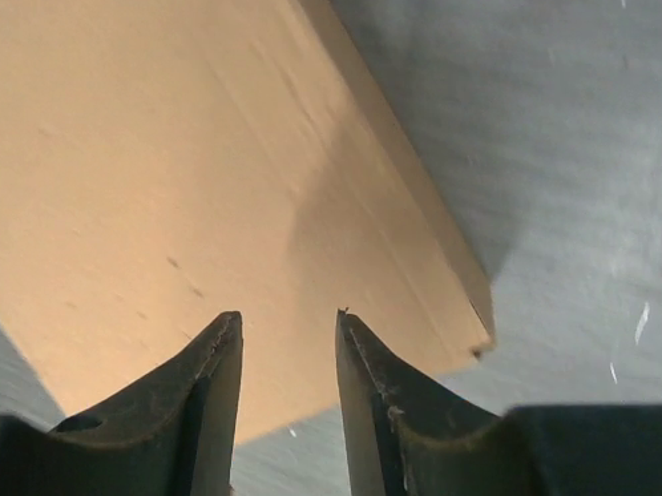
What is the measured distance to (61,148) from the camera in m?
0.190

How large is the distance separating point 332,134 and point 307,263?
4.7 cm

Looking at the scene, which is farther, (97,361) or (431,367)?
(97,361)

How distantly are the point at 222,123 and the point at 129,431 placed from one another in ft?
0.438

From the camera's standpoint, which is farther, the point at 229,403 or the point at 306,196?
the point at 306,196

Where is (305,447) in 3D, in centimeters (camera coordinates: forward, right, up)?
(30.9, -1.6, -11.9)

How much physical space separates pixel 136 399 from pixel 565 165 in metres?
0.187

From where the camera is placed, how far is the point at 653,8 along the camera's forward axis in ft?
0.607

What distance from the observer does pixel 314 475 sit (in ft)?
1.035

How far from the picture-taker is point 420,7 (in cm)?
20.5

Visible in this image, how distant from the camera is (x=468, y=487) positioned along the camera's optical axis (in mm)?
44

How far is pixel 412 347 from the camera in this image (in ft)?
0.614

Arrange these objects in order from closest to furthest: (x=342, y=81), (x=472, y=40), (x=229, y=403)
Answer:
(x=229, y=403), (x=342, y=81), (x=472, y=40)

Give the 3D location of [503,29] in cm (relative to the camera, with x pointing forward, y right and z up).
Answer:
(20.0, 6.4, 8.1)

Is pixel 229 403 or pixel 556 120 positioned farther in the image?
pixel 556 120

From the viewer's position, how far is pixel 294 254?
190mm

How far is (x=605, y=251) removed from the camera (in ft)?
0.717

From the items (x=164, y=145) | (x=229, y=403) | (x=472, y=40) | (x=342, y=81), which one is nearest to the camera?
(x=229, y=403)

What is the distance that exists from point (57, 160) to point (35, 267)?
48mm

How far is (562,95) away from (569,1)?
3.2cm

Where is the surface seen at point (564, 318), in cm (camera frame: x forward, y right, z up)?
(23.4, 10.1, -3.1)

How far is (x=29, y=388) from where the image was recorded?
37.5cm

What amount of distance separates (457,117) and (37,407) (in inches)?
14.40
